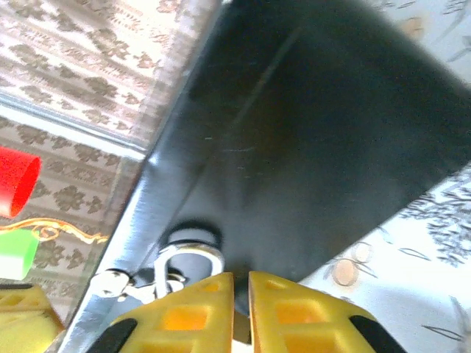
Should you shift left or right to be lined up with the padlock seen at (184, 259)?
left

